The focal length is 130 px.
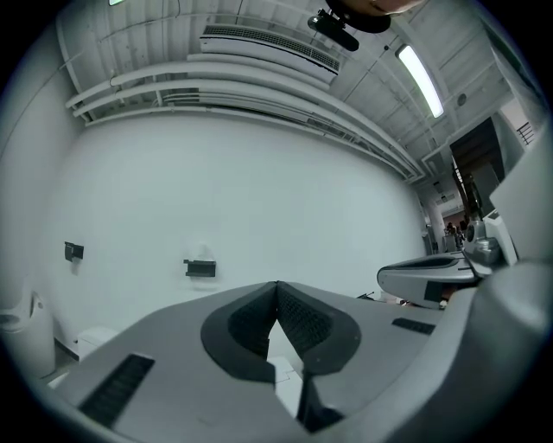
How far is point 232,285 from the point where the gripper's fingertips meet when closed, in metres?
0.77

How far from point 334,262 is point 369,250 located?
538 millimetres

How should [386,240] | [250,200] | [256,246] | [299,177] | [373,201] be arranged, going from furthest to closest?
[373,201] → [386,240] → [299,177] → [250,200] → [256,246]

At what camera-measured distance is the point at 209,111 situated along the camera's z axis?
1022mm

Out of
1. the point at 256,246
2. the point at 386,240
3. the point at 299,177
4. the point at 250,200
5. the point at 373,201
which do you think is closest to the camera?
the point at 256,246

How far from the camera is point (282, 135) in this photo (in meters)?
1.29

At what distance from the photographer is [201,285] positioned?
0.68 metres

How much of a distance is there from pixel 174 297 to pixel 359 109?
8.538 ft

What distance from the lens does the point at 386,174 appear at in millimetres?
1975

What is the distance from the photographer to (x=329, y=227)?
3.597 feet

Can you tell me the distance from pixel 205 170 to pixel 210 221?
41.0 centimetres

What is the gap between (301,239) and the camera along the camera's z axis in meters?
0.97

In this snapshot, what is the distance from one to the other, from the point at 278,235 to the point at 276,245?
0.231ft

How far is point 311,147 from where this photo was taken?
4.515ft

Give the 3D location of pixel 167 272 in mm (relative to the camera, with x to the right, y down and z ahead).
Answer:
(-661, 326, 629)

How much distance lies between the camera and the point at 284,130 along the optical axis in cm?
133.6

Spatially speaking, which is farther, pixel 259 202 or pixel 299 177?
pixel 299 177

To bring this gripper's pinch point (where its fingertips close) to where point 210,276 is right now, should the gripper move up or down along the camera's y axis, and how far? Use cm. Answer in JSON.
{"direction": "down", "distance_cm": 28.4}

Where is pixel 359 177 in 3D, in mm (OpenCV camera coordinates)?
(1141, -567, 1534)

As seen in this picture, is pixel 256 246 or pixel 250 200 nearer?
pixel 256 246

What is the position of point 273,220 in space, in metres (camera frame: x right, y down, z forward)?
(-0.014, 0.003, 0.951)

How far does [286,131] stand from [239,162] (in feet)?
2.52

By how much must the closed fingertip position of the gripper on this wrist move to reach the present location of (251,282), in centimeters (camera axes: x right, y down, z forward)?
(-16.3, 34.7, 66.4)

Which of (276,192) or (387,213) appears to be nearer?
(276,192)

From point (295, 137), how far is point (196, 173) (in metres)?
1.14

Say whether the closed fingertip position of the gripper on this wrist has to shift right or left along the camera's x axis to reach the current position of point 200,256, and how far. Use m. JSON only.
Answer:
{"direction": "left", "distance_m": 0.430}

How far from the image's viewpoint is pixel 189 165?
0.87 m
